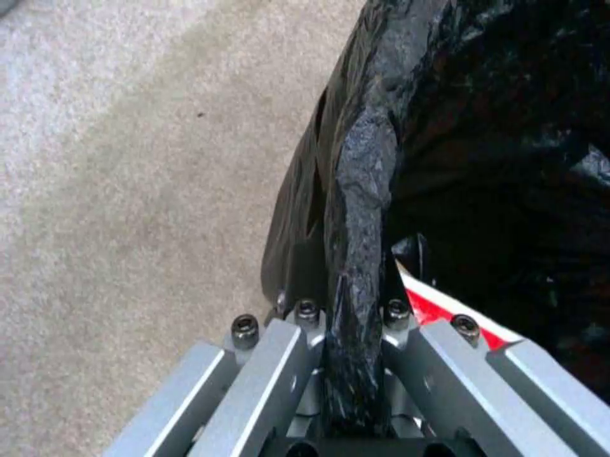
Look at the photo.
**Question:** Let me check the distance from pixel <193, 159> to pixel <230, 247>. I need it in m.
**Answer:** about 0.084 m

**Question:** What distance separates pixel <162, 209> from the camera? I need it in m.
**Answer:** about 0.322 m

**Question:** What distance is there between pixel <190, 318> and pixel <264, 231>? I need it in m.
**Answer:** about 0.100 m

